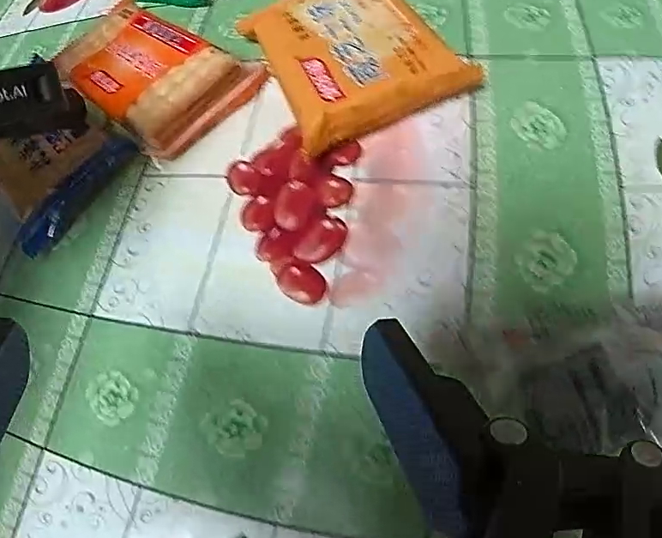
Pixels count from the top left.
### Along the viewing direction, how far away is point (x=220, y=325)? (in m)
0.182 meters.

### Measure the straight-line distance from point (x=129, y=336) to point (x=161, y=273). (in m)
0.028 meters.

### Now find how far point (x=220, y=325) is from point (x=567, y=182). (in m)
0.136 meters.

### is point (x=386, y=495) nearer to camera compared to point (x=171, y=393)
Yes.

